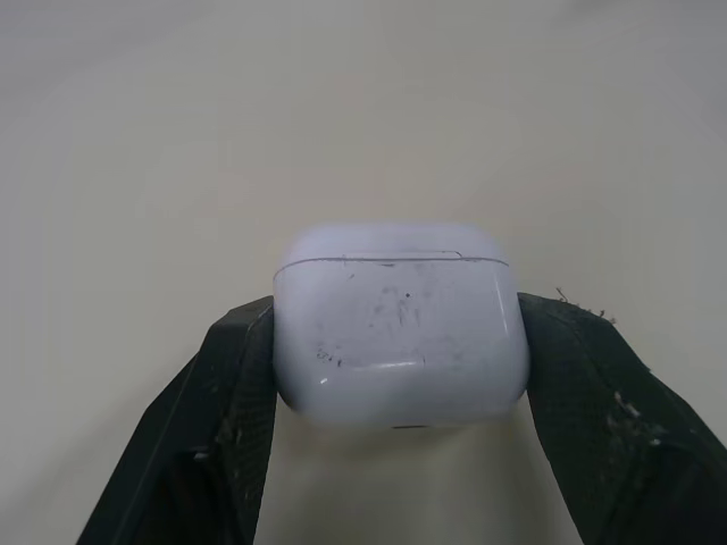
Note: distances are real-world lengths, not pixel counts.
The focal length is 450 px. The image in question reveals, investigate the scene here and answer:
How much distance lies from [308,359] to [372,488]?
31mm

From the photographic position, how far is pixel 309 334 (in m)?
0.08

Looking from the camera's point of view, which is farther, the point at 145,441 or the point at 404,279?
the point at 404,279

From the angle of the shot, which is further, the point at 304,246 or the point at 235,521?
the point at 304,246

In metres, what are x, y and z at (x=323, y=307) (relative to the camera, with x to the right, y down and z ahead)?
(-0.008, 0.006, 0.083)

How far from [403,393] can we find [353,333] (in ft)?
0.04

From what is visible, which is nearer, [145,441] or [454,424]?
[145,441]

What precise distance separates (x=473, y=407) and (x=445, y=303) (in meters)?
0.02

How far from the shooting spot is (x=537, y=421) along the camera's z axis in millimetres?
81

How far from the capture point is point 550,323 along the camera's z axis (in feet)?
0.27

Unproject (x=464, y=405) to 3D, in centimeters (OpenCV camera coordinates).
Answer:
(1.8, 2.4, 8.1)

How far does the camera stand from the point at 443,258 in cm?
9.0

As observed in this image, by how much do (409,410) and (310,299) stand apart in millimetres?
27

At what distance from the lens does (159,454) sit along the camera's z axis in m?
0.06

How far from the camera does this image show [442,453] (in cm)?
9.3

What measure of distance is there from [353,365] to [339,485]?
28mm

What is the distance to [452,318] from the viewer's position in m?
0.08

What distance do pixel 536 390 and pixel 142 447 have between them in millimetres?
67

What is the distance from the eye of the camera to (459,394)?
3.16 inches

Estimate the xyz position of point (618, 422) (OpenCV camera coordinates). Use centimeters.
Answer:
(3.6, 2.1, 6.2)

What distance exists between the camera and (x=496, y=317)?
0.09m
